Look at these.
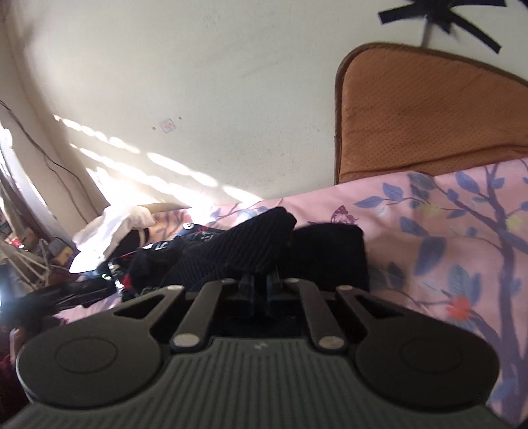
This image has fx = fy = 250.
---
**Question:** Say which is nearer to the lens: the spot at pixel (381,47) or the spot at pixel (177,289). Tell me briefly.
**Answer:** The closer one is the spot at pixel (177,289).

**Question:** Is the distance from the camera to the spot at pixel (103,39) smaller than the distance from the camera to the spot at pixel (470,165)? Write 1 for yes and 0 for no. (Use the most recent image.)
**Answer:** 0

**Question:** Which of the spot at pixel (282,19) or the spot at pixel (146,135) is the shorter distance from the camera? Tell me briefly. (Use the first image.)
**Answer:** The spot at pixel (282,19) is nearer the lens.

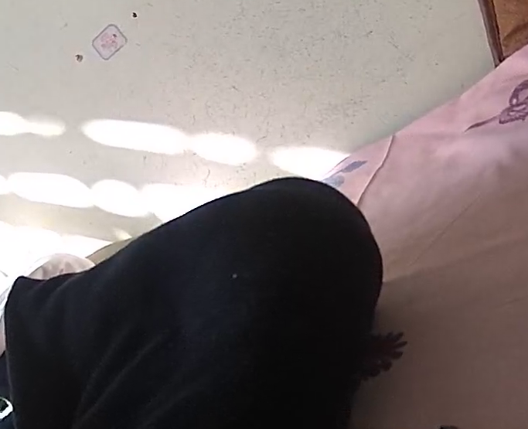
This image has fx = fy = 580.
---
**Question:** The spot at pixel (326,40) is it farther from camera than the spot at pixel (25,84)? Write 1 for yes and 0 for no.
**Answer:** 0

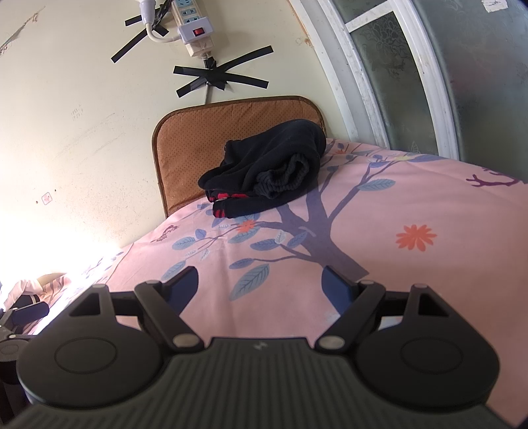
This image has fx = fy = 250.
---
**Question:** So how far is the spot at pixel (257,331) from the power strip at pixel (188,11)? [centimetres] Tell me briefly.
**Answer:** About 52.5 cm, straight-line.

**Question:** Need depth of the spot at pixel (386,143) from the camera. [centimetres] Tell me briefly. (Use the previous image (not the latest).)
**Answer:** Roughly 43.8 cm from the viewpoint.

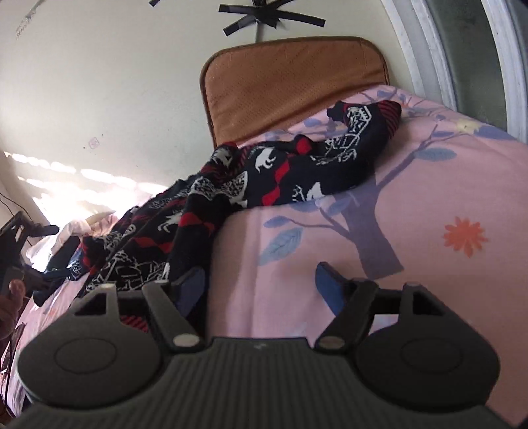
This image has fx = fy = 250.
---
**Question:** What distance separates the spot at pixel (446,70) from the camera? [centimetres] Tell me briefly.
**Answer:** 34.0 cm from the camera.

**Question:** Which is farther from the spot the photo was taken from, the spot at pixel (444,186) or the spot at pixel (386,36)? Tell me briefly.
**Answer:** The spot at pixel (386,36) is the farther one.

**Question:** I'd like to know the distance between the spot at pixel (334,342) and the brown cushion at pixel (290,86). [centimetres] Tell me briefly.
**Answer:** 45.3 cm or so.

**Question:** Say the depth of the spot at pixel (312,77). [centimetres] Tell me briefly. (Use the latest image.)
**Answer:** I'd say 40.8 cm.

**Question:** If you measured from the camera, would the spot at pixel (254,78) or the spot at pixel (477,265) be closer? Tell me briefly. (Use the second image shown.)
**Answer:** The spot at pixel (477,265) sits closer.

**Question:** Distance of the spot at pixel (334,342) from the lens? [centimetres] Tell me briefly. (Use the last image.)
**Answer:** It's roughly 5.6 cm from the lens.

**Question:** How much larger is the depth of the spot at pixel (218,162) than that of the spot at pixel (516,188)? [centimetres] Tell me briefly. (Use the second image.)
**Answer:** 28.5 cm.

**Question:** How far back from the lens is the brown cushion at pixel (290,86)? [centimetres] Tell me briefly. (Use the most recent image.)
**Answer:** 41.7 cm.

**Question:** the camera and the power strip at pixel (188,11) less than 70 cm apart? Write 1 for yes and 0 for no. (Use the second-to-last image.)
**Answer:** 1

